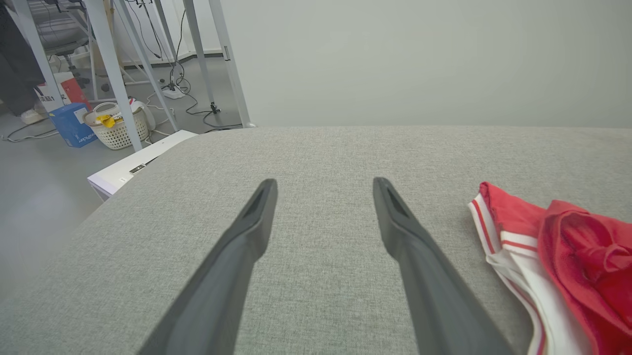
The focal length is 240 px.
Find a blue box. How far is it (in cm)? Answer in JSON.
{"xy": [77, 134], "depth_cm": 119.3}
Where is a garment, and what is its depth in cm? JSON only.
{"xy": [507, 218], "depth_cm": 17.5}
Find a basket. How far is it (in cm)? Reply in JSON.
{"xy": [112, 136], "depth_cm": 109.6}
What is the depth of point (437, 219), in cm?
21.4
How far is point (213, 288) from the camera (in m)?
0.063
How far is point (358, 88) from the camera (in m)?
0.540
